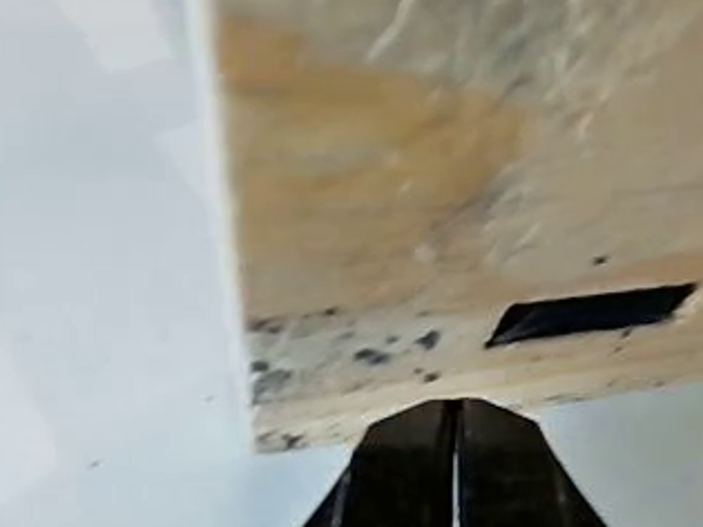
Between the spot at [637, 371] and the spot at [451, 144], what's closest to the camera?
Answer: Should be the spot at [451, 144].
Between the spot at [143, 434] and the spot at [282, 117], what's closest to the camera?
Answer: Should be the spot at [282, 117].
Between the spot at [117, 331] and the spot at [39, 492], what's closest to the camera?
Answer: Should be the spot at [39, 492].
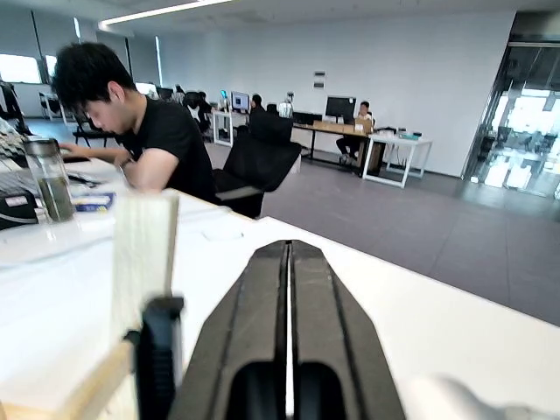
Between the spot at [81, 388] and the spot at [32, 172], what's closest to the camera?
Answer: Should be the spot at [81, 388].
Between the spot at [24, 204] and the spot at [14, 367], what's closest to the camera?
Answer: Should be the spot at [14, 367].
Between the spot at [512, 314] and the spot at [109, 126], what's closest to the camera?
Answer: Should be the spot at [512, 314].
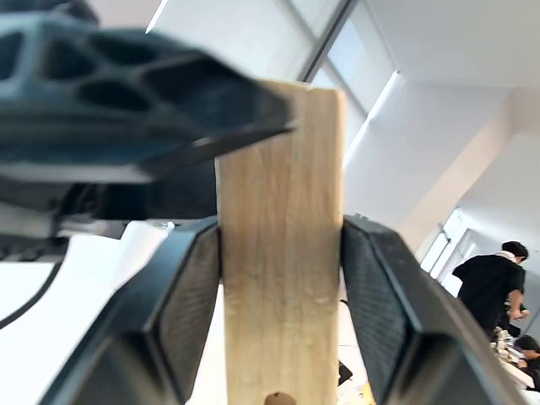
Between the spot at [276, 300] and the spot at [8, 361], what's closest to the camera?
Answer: Should be the spot at [276, 300].
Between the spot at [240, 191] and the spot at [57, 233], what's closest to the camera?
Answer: Should be the spot at [240, 191].
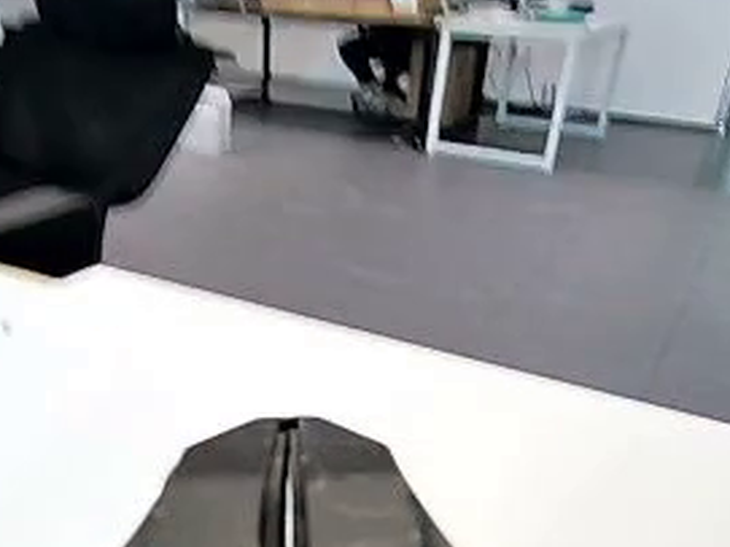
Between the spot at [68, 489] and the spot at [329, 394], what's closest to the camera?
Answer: Should be the spot at [68, 489].
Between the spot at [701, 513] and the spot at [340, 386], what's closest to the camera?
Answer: Should be the spot at [701, 513].
